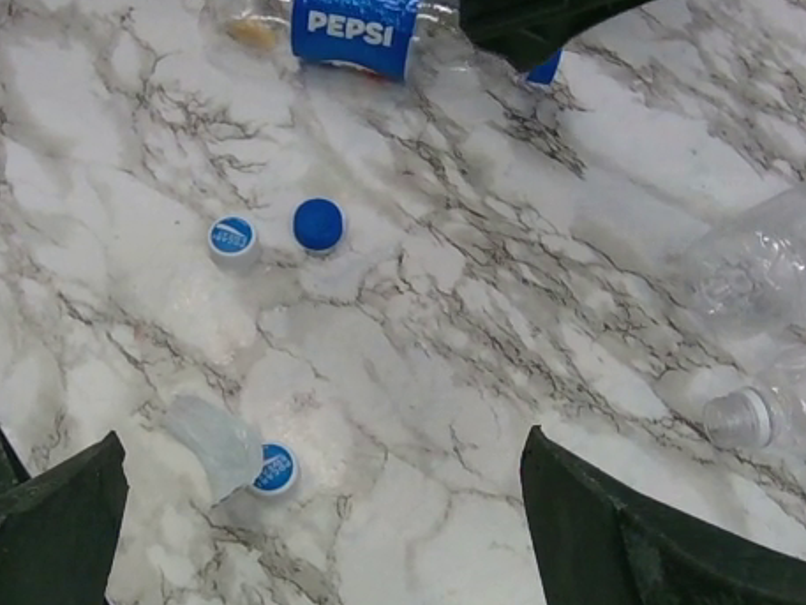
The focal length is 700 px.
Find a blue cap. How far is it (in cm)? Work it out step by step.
Pixel: (320, 221)
Edges: (299, 206), (335, 242)
Size in the image = √((335 - 299)² + (242 - 206)²) = 51 px
Actual size ≈ 3.1 cm
Depth = focal length × actual size / size in the image = 700 × 3.1 / 51 = 42.5 cm
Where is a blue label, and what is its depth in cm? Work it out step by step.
Pixel: (355, 16)
Edges: (293, 6), (413, 31)
Size in the image = √((413 - 293)² + (31 - 6)²) = 123 px
Actual size ≈ 7.7 cm
Depth = focal length × actual size / size in the image = 700 × 7.7 / 123 = 43.8 cm
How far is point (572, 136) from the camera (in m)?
0.461
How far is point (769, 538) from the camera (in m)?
0.364
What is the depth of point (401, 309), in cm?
41.0
